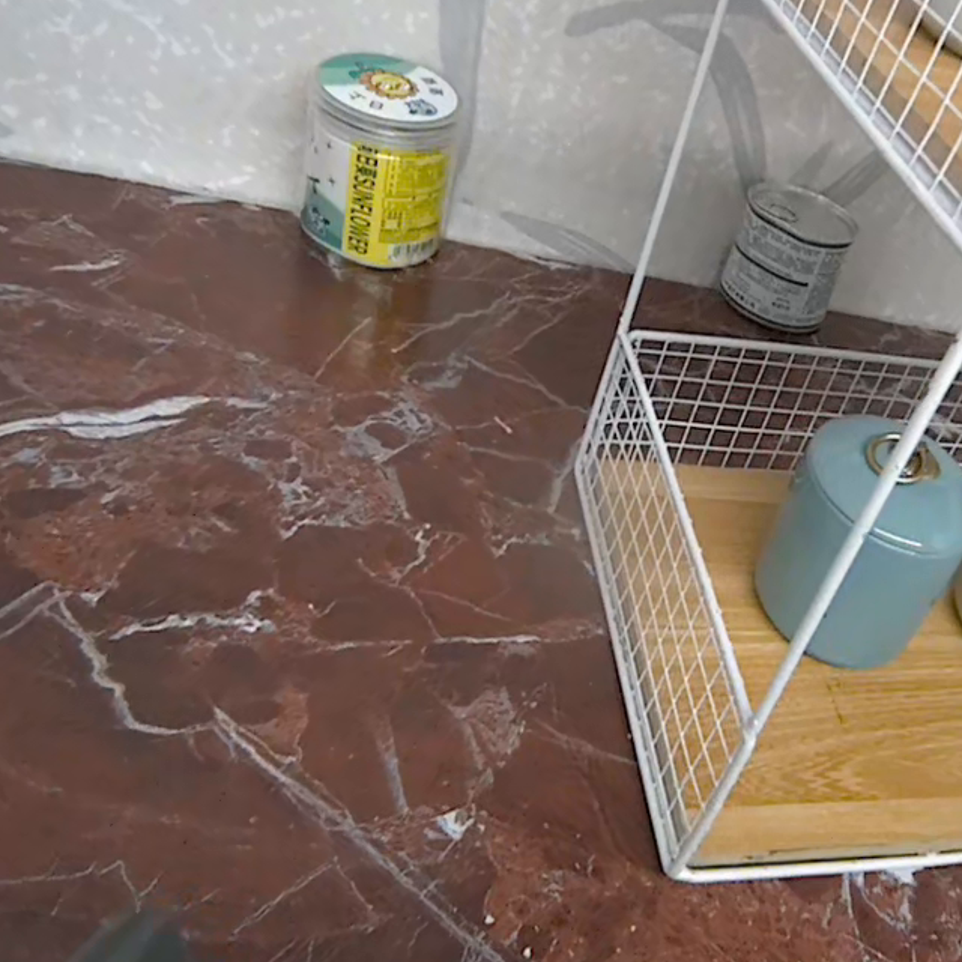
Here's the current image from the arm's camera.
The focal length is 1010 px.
<question>is the small can seen at (379, 140) over 6 cm wide</question>
<answer>Yes.</answer>
<question>How far is the small can seen at (379, 140) to the blue-grey canister seen at (929, 522)? Report lengths in cm. Answer in a sentence.</question>
<answer>It comes to 33.1 cm.</answer>
